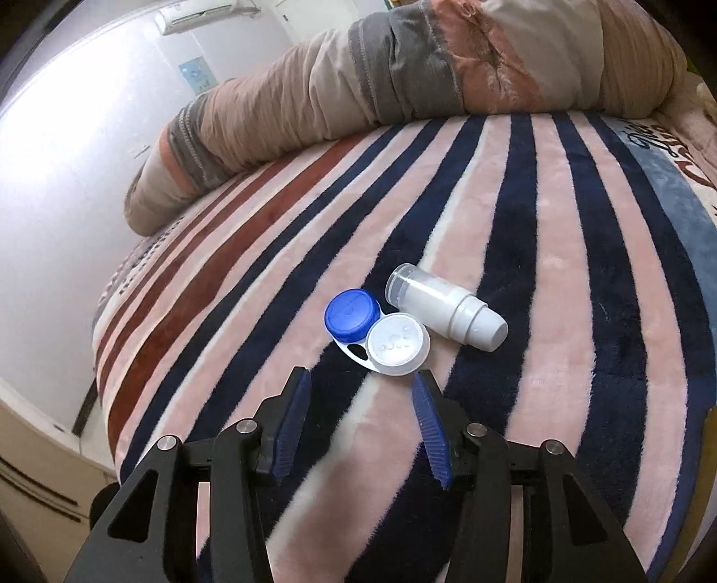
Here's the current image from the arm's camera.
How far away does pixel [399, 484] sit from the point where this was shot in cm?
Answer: About 9.4 cm
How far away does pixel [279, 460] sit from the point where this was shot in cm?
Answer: About 6.8 cm
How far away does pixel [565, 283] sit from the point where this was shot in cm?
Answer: About 11.7 cm
